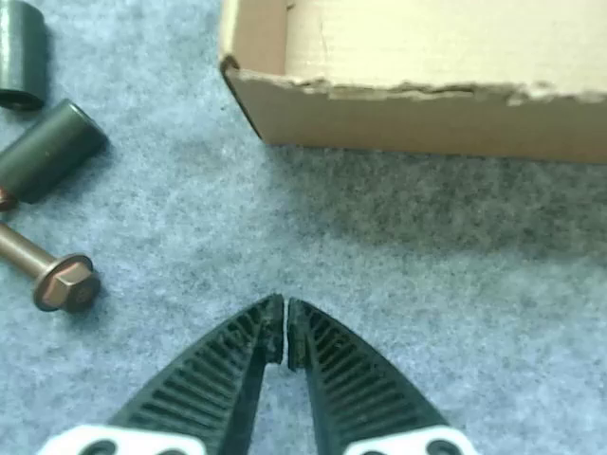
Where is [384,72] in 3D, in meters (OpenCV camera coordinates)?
(0.024, -0.053, 0.146)

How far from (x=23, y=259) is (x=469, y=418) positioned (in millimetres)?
147

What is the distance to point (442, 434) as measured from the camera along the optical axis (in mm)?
76

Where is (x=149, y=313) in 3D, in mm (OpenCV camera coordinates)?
(-54, 28, 140)

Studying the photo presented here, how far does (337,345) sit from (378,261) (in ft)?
0.129

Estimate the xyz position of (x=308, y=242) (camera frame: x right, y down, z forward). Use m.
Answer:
(-0.002, 0.005, 0.140)

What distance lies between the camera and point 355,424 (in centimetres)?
8.1

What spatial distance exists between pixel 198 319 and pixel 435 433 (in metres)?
0.086

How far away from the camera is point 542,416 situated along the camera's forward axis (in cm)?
12.7

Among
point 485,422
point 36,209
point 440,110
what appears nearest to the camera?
point 440,110

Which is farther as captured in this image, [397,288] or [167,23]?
[167,23]

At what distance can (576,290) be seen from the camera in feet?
0.433

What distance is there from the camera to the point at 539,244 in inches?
5.31

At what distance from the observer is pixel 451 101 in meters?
0.097

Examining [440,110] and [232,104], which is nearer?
[440,110]

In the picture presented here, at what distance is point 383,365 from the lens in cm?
9.8

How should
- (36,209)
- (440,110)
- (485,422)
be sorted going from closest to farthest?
(440,110) < (485,422) < (36,209)

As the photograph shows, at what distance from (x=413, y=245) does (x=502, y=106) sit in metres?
0.053

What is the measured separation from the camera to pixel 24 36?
0.147 metres

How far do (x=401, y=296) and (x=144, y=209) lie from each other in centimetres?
9.0

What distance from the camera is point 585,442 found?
0.410 ft

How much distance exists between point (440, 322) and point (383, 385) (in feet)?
0.160

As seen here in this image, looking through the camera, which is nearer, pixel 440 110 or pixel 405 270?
pixel 440 110
